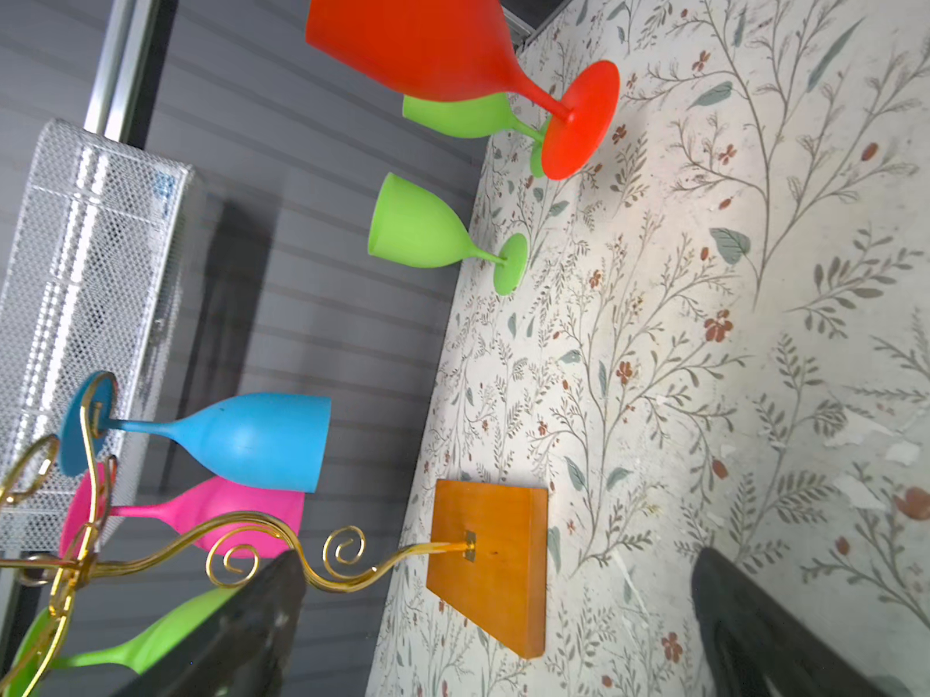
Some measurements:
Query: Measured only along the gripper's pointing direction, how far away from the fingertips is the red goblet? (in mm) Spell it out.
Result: one hundred seventy-three millimetres
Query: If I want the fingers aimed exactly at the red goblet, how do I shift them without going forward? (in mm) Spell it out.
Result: left by thirty-three millimetres; up by one hundred twenty-five millimetres
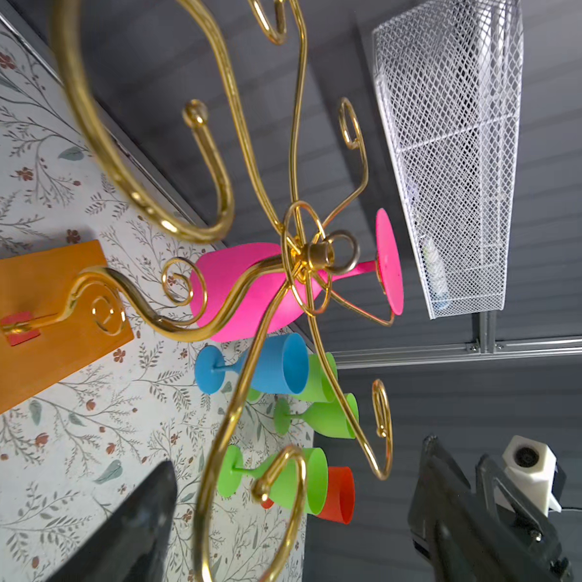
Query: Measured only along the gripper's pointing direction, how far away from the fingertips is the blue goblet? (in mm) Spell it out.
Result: three hundred nine millimetres
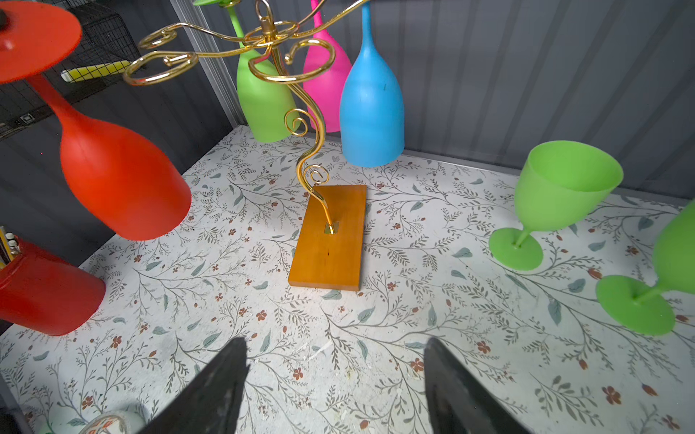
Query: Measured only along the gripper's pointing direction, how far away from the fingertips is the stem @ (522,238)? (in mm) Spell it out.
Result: two hundred fifty-nine millimetres
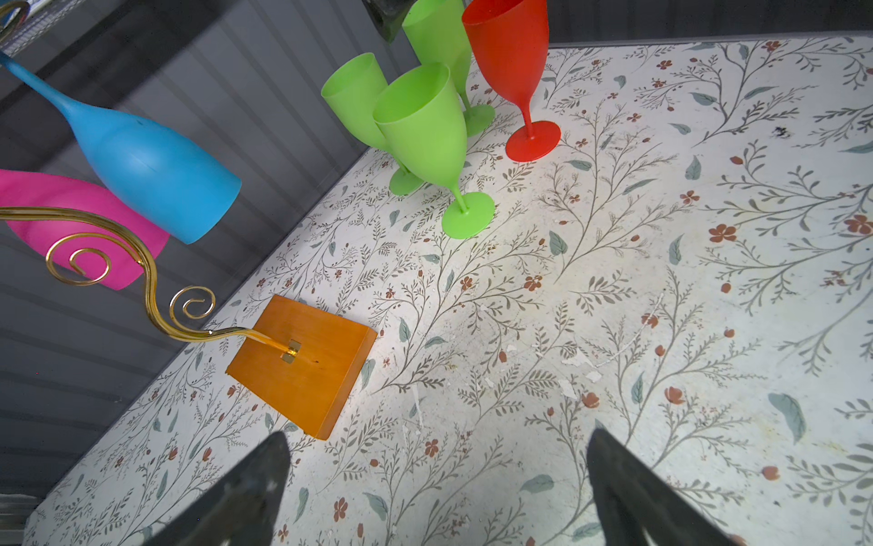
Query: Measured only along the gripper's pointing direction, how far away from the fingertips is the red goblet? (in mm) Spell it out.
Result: two hundred ninety-five millimetres
